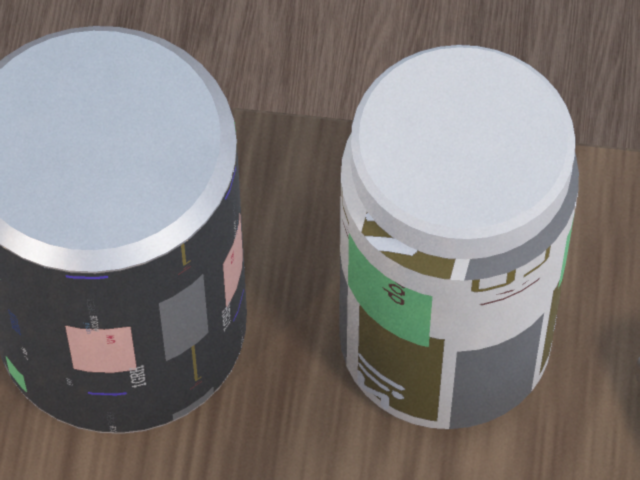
**Question:** How far back from the lens is the can at pixel x=117, y=229? I need it in centimeters.
**Answer:** around 67.7 centimetres

**Question:** Is the jar at pixel x=454, y=234 or is the surface at x=336, y=94 the farther one from the camera?
**Answer:** the surface at x=336, y=94

**Question:** Let me know the depth of the surface at x=306, y=316. I need it in centimeters.
**Answer:** around 78.8 centimetres

